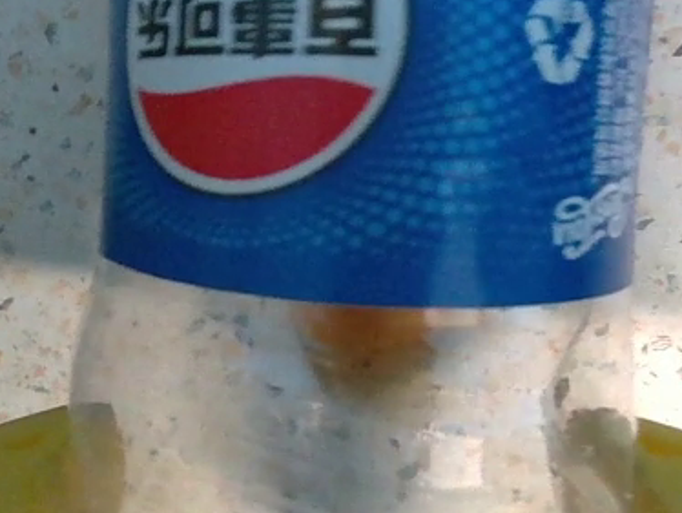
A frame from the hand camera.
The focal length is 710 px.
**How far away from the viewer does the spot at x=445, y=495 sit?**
7.1 cm.

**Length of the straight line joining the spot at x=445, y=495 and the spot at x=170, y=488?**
About 2.8 cm apart.

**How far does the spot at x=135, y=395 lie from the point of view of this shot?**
7.7 cm or so.

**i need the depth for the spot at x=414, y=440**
Roughly 6.9 cm from the viewpoint.

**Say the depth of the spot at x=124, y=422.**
Around 7.8 cm.

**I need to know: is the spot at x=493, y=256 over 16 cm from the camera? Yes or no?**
No

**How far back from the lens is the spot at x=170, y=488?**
Close to 7.4 cm.

